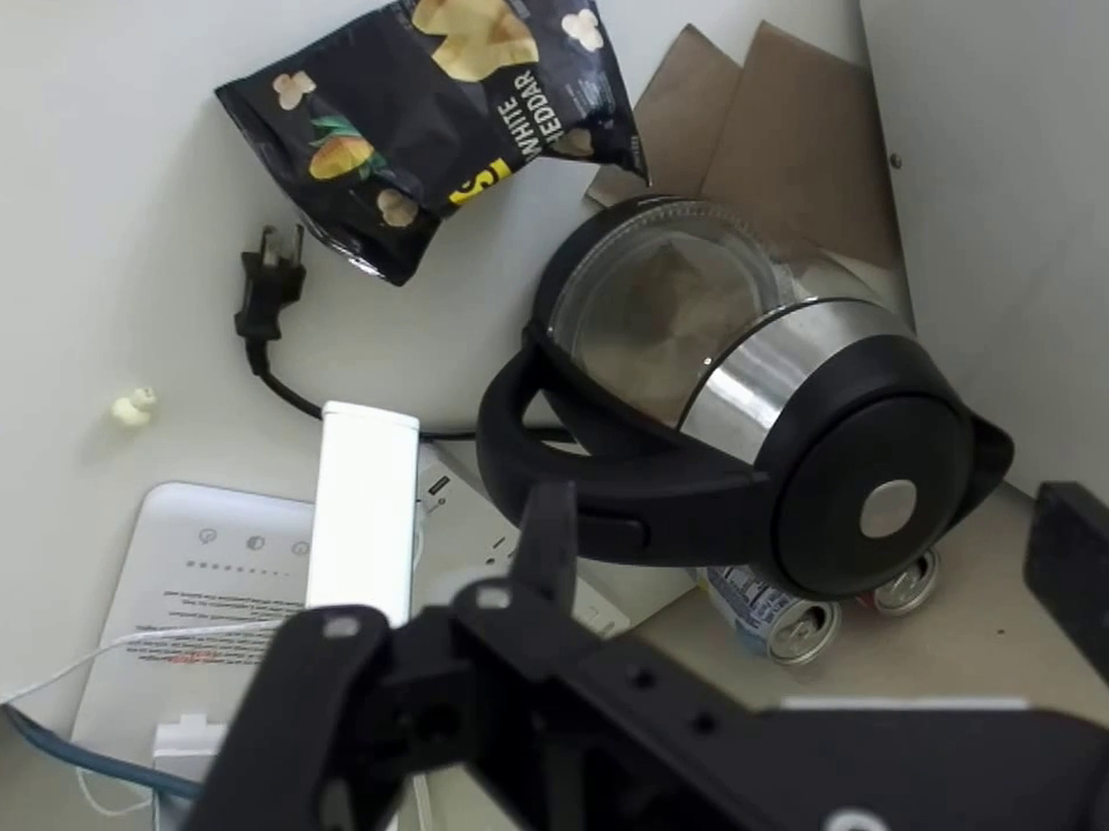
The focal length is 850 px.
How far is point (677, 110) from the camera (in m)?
0.458
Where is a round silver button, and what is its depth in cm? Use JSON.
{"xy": [888, 509], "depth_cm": 33.4}
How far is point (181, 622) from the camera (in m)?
0.455
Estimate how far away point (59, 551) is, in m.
0.426
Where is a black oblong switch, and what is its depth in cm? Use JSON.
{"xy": [613, 533], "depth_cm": 31.5}
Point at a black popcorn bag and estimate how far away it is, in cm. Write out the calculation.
Position in the image: (448, 128)
Endpoints: (285, 193), (613, 47)
Span in pixels = √((613 − 285)² + (193 − 47)²) = 359 px
Real span ≈ 15.6 cm
Distance from the camera = focal length × real span / span in pixels = 850 × 15.6 / 359 = 36.9 cm
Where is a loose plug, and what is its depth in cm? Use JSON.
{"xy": [269, 283], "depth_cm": 39.6}
